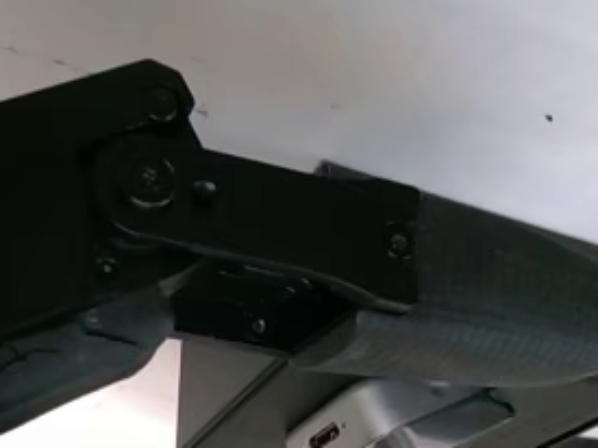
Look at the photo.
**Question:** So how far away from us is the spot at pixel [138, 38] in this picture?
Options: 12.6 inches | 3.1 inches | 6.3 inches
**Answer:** 6.3 inches

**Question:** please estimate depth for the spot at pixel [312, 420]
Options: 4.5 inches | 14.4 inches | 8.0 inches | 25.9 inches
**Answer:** 8.0 inches

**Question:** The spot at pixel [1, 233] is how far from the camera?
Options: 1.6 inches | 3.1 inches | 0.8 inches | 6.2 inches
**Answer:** 3.1 inches

